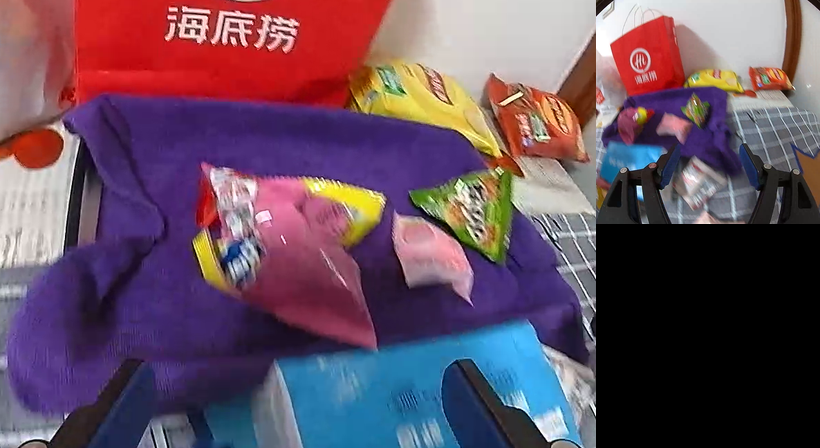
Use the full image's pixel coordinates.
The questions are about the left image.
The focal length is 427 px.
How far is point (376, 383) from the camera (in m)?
0.164
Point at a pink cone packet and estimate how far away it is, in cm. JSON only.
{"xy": [316, 282], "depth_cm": 19.6}
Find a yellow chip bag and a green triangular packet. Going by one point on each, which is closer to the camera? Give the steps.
Yellow chip bag: pixel (419, 95), depth ~ 39.2 cm
Green triangular packet: pixel (474, 205), depth ~ 29.9 cm
Comparison: 29.9 < 39.2
Closer: green triangular packet
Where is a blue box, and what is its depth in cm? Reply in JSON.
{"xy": [377, 434], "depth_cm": 15.0}
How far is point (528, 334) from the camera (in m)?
0.207
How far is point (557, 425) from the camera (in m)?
0.174
